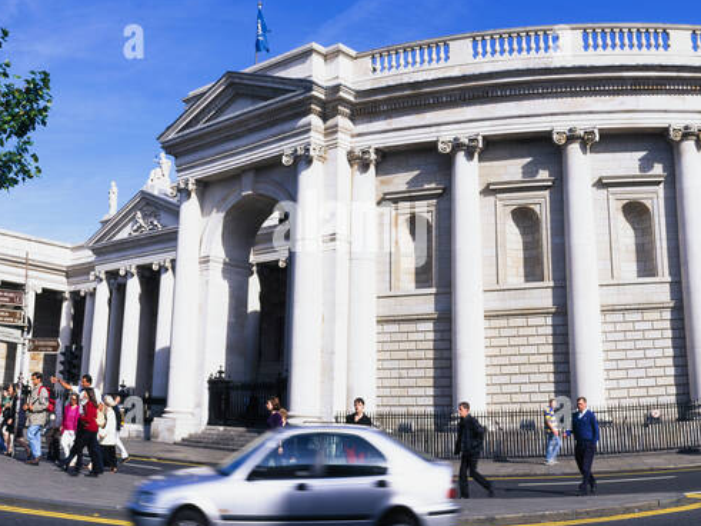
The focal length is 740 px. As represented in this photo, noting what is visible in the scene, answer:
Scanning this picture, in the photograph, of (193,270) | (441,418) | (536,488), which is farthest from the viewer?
(193,270)

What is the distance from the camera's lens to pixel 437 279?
25.7 m

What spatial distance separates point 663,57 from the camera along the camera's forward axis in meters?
25.0

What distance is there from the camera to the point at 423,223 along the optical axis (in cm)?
2658

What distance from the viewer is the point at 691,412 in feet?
73.3

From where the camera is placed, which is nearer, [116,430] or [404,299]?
[116,430]

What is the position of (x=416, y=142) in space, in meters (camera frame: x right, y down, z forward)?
(2.32, -4.22, 26.19)

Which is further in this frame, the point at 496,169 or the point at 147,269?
the point at 147,269

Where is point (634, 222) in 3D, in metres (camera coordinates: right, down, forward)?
(9.77, -1.36, 25.38)

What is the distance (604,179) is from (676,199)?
2378 mm

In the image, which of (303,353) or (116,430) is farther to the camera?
(303,353)

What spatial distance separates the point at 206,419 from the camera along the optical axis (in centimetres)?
2731

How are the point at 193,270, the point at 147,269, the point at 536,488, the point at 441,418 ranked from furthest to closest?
the point at 147,269
the point at 193,270
the point at 441,418
the point at 536,488

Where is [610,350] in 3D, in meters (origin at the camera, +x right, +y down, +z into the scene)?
(8.52, 2.91, 24.01)

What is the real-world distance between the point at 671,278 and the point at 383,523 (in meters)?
19.6

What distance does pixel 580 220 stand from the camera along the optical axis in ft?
79.6

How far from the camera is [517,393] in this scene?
79.8 feet

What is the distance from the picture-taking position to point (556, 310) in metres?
24.3

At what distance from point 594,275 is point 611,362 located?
292 cm

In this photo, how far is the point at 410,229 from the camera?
26.8 metres

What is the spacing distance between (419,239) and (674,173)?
29.0ft

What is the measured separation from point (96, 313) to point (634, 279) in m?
35.4

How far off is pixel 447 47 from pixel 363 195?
6.03 metres
